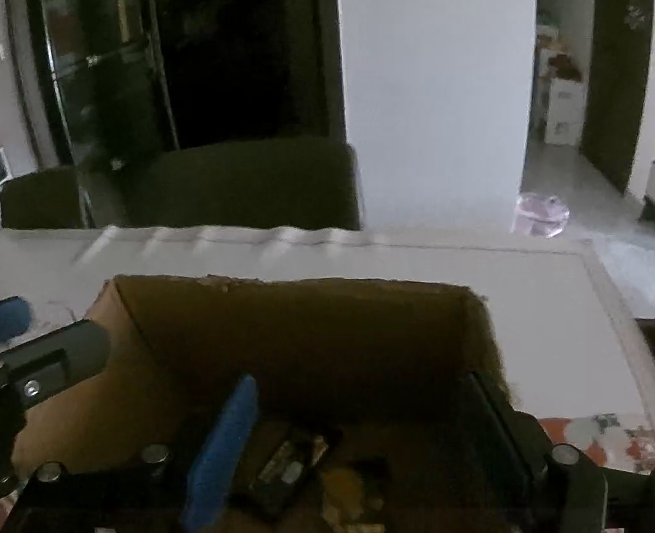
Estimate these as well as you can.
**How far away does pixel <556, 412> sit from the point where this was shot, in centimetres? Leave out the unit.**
27.7

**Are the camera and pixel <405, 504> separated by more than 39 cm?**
No.

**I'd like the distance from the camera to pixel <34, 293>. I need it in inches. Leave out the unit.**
19.9

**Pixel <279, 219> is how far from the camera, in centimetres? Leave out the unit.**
59.6

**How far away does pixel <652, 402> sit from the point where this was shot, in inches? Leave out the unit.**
10.0

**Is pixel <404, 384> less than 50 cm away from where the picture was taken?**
Yes.

